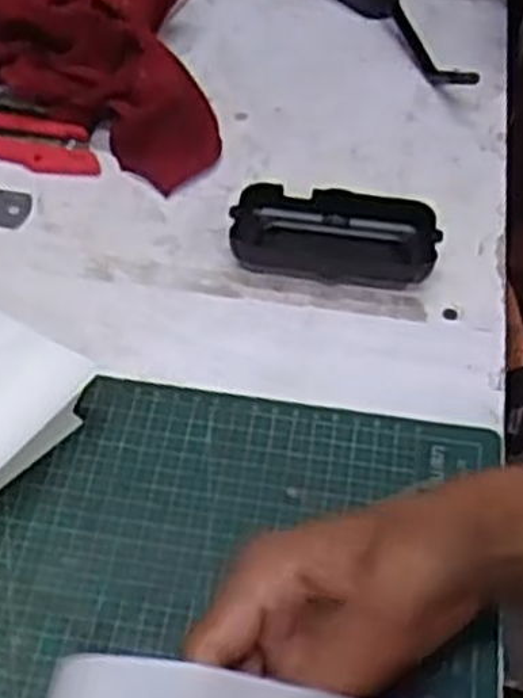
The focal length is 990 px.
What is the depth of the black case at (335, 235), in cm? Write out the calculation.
Edges: (230, 217), (442, 238)
Actual span ≈ 11.8 cm
Apparent span = √((442 − 230)² + (238 − 217)²) = 213 px
Depth = focal length × actual span ÷ apparent span = 990 × 11.8 ÷ 213 = 54.8 cm
